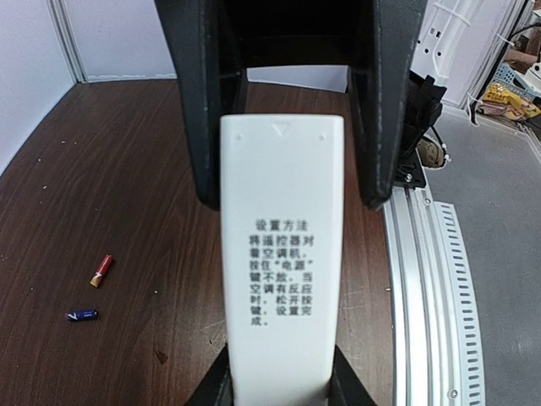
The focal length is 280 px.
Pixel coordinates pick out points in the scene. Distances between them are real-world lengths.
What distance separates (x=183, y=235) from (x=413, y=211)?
1.058 feet

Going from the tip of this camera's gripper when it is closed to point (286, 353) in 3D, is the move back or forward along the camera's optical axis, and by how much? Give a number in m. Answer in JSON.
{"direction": "back", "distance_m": 0.026}

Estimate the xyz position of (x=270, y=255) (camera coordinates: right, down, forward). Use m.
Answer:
(-0.002, 0.010, 0.064)

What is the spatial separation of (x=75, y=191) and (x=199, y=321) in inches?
11.27

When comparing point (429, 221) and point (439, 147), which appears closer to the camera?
point (429, 221)

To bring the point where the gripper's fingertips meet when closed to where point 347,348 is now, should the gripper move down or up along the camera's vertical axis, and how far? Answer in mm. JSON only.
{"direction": "down", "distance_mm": 94}

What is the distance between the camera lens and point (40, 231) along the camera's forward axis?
12.59 inches

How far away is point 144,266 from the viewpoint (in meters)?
0.311

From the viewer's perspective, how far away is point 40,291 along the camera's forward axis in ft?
0.893

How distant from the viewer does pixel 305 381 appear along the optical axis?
6.8 cm

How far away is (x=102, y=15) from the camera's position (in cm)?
46.4

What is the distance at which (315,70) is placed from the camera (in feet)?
1.858

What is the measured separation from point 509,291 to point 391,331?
216 millimetres

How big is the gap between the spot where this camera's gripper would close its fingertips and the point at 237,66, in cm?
11.0

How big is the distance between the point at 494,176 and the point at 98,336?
69.8 centimetres

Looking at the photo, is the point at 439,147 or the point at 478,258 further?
the point at 439,147

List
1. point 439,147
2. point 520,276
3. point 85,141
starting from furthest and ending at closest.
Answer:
point 439,147 → point 85,141 → point 520,276

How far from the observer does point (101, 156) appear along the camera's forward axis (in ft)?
1.344

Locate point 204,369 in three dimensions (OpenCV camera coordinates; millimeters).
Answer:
(-75, 161, 253)

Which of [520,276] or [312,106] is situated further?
[312,106]

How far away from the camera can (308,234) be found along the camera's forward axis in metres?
0.064

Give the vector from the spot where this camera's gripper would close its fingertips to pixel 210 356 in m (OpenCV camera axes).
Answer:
(-0.070, 0.097, 0.168)

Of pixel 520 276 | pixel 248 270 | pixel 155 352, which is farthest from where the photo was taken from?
pixel 520 276

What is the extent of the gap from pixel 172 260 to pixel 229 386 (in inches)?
10.65

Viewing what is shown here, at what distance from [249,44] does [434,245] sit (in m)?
0.359

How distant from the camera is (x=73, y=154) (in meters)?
0.409

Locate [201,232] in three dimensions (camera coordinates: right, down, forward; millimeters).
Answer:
(-95, 26, 345)
